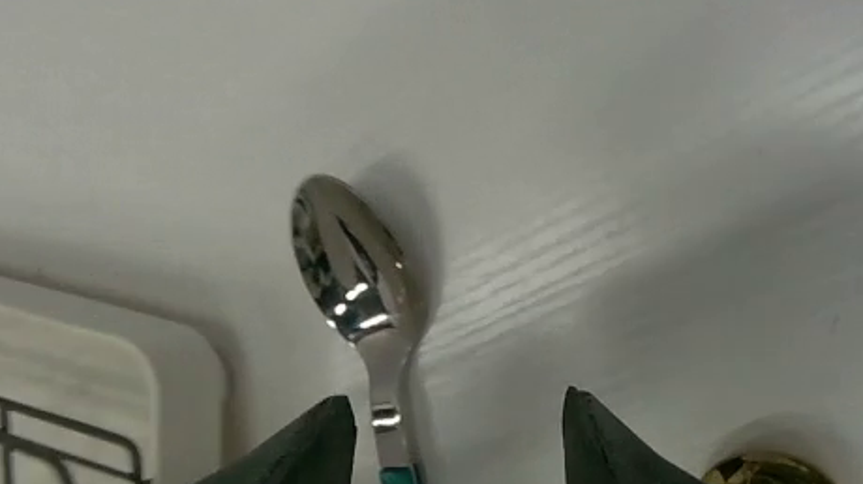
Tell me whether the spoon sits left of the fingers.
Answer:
Yes
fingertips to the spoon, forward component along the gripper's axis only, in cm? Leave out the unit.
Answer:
7.2
